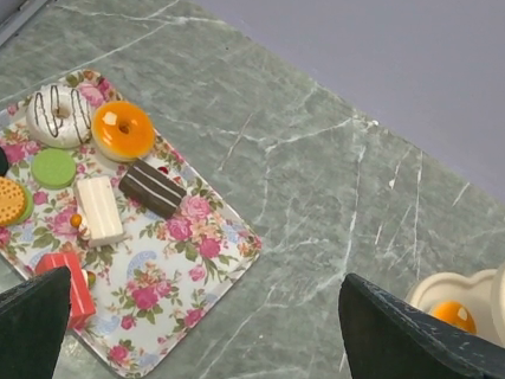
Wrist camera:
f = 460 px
Q1. Which half of a mirrored copy of this photo contains the orange doughnut located at [122, 128], right or left?
A1. right

Q2. Suppose the picture is shown in a mirror. Does the orange doughnut located at [122, 128] then appear on the left?
A2. no

Q3. Which border of the frame, left or right, lies nearest the floral tray located at [161, 277]?
A3. left

